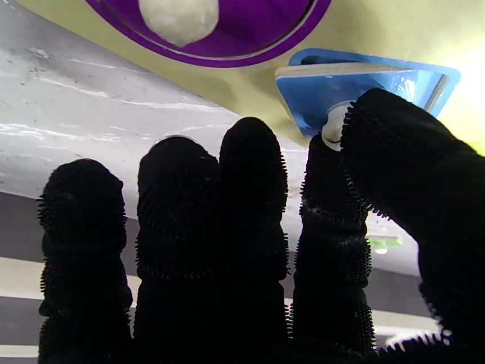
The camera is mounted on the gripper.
- What's the depth to the purple circle at [203, 10] in cm? Digits only.
= 5.3
- Looking at this photo, what's the depth of the surface at [397, 241] in cm? Digits only.
= 33.0
- Check whether the distance from the camera to the surface at [75, 177] exceeds 6 centimeters. Reply YES or NO.
= YES
- Give me the range from the camera to the surface at [79, 44]. [cm] Digits only.
= 8.5
